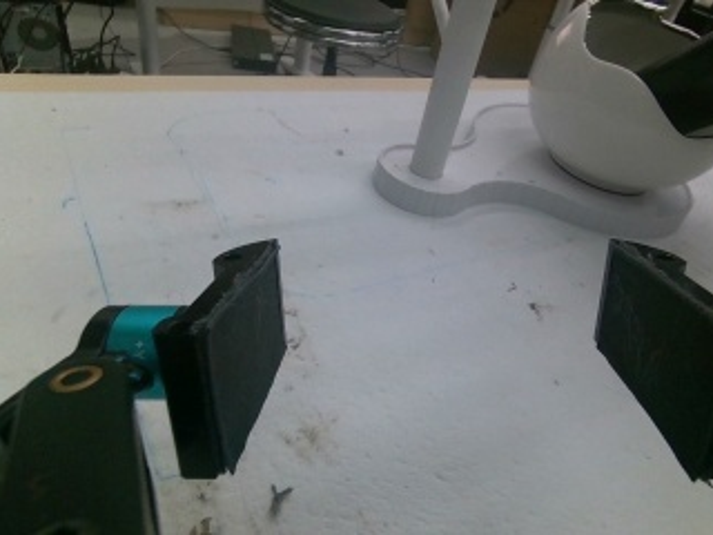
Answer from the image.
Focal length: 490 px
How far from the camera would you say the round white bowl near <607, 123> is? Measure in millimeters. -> 267 mm
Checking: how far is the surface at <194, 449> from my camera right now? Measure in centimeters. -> 7.6 cm
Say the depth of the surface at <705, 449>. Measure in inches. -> 2.8 in
